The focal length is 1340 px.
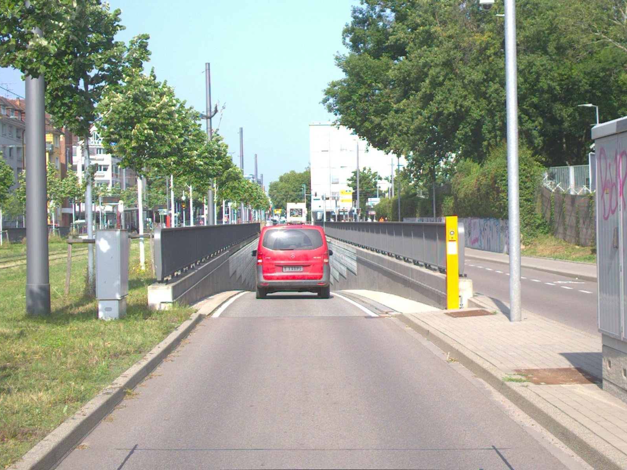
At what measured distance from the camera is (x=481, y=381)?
13451 mm

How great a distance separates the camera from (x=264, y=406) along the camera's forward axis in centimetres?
1149

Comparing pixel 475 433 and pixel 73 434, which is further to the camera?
pixel 475 433

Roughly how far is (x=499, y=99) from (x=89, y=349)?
216ft

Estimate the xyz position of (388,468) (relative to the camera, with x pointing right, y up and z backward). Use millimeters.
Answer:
(481, -1485, -8602)

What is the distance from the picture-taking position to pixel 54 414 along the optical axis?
32.4 ft

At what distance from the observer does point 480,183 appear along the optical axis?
69.2 meters

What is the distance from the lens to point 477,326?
19114 mm

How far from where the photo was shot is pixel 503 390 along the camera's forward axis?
484 inches

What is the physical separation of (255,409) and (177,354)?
4249mm

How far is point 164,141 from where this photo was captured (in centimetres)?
3465

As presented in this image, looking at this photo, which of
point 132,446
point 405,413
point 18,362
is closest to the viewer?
point 132,446

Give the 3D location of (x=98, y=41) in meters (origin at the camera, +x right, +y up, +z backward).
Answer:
(-3.97, 3.55, -24.83)

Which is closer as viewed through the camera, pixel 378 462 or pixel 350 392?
pixel 378 462

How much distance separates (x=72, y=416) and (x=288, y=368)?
494cm

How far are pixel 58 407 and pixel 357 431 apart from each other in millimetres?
2341

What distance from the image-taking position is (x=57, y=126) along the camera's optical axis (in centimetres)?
2167

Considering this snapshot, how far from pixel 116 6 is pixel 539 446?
17.5 metres

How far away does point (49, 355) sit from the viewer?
49.7 ft

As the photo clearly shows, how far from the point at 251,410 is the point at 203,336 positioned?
8.13 meters

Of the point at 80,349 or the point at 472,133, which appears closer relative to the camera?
the point at 80,349

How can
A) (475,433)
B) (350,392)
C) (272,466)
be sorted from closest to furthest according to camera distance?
(272,466) → (475,433) → (350,392)

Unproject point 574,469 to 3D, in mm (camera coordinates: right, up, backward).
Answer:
(1642, -1464, -8433)
